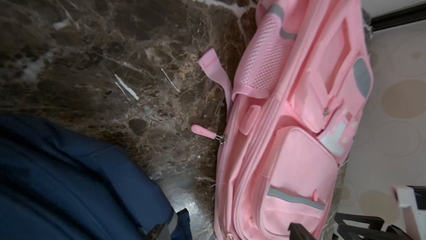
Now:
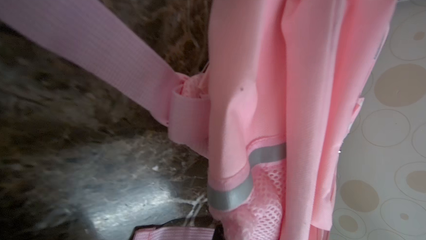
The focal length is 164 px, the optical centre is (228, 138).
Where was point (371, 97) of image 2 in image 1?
[380, 111]
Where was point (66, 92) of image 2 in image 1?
[166, 117]
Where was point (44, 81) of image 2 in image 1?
[160, 112]
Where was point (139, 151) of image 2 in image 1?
[191, 146]
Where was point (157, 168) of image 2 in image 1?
[199, 156]
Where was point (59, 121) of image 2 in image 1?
[162, 129]
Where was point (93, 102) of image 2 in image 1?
[175, 120]
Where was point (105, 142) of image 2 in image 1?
[177, 140]
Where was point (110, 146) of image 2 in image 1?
[179, 142]
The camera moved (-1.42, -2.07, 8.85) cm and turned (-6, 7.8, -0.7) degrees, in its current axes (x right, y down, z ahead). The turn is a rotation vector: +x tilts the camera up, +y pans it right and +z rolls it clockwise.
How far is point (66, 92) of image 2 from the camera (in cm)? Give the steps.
Match in image 1: (166, 117)
Lens distortion: small
Without the rotation = (166, 117) rotated by (6, -7.8, 0.7) degrees = (138, 96)
Shift in x = 138 - 66 = 72 px
Pixels from centre = 138 - 228 = -90 px
Depth = (focal length · move right - pixels from centre · move ahead) / shift = (164 · (-1.42) - (-90) · 8.85) / 72 = (-232.88 - (-796.5)) / 72 = 563.62 / 72 = 7.8 cm
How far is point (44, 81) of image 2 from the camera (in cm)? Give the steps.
Match in image 1: (160, 112)
Lens distortion: small
Without the rotation = (160, 112) rotated by (6, -7.8, 0.7) degrees = (130, 90)
Shift in x = 130 - 44 = 86 px
Pixels from centre = 130 - 228 = -98 px
Depth = (focal length · move right - pixels from centre · move ahead) / shift = (164 · (-1.42) - (-98) · 8.85) / 86 = (-232.88 - (-867.3)) / 86 = 634.42 / 86 = 7.4 cm
